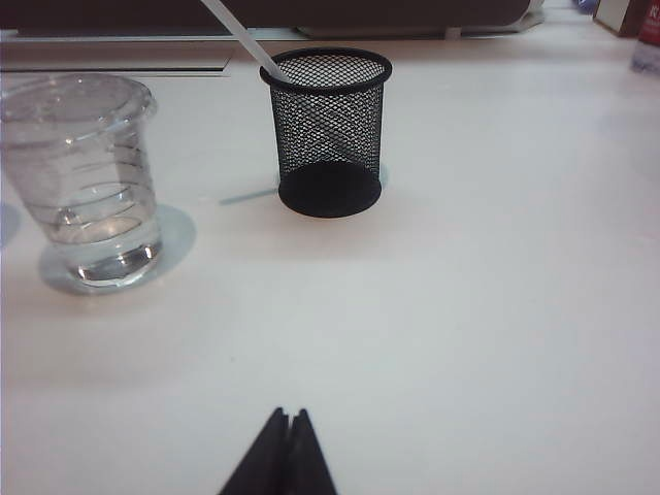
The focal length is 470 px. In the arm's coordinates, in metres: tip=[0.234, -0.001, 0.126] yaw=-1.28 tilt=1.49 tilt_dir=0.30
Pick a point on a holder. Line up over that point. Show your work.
Holder: at (328, 124)
Spot straight below the gripper: below the picture
Error right in the picture ≈ -0.002 m
Error up in the picture ≈ 0.257 m
Picture right, in the arm's axes = (cos(yaw), sin(yaw)) = (cos(-1.28), sin(-1.28)) = (0.287, -0.958)
Picture up, in the arm's axes = (-sin(yaw), cos(yaw)) = (0.958, 0.287)
Move = error right · picture right + error up · picture up = -0.002 · (0.287, -0.958) + 0.257 · (0.958, 0.287) = (0.246, 0.076) m
Target = tip + move = (0.234, -0.001) + (0.246, 0.076) = (0.480, 0.075) m
Distance to move = √(0.246² + 0.076²) = 0.257 m
Already lined up (within 0.02 m)? 0.257 ≥ 0.02, so no
